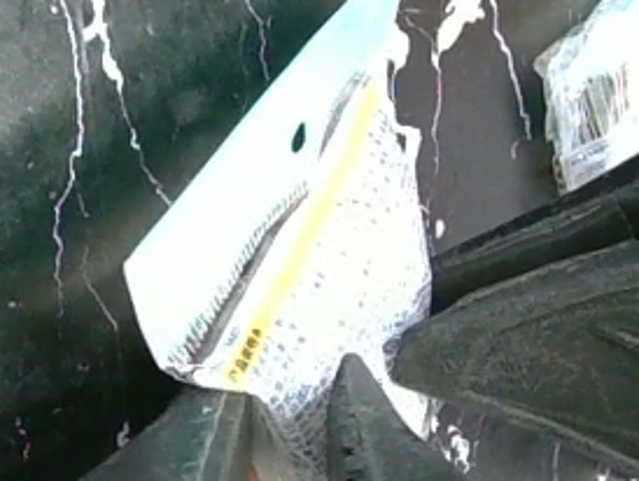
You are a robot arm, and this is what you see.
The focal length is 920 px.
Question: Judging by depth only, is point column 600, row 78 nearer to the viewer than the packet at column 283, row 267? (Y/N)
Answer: N

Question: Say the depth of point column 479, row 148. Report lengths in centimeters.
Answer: Depth: 20.5 centimeters.

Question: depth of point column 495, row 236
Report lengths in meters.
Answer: 0.175 meters, roughly.

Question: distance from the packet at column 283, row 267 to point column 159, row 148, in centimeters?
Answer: Just about 2.5 centimeters.

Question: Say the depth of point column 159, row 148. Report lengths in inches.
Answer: Looks like 5.1 inches.

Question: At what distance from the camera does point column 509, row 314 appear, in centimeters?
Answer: I'd estimate 15.5 centimeters.

